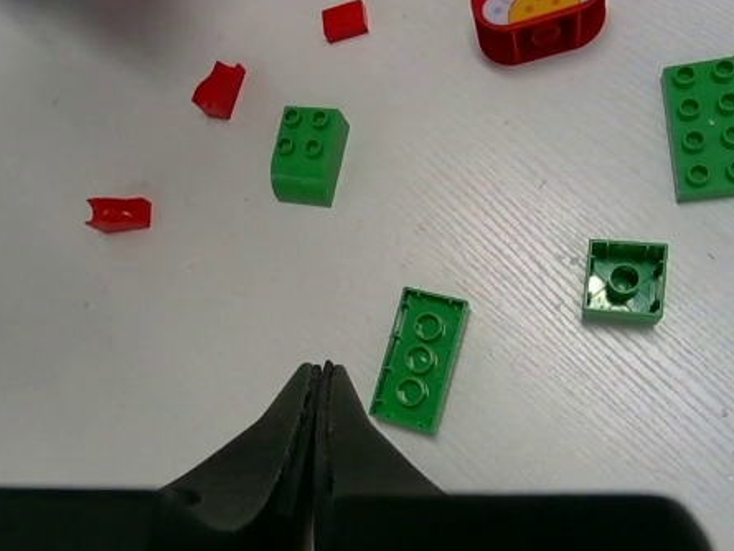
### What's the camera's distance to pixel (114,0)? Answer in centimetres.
Estimated at 43.2 cm.

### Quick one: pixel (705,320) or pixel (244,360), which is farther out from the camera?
My answer is pixel (244,360).

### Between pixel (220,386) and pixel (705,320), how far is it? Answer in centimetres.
It's about 23.6 cm.

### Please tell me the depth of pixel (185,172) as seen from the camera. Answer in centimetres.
Approximately 38.1 cm.

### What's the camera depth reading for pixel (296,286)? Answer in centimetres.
34.2 cm, roughly.

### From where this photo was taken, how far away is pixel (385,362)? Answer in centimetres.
It's about 30.7 cm away.

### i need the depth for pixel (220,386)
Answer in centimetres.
It's about 34.0 cm away.

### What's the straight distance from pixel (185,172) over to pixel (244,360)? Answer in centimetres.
Approximately 12.1 cm.

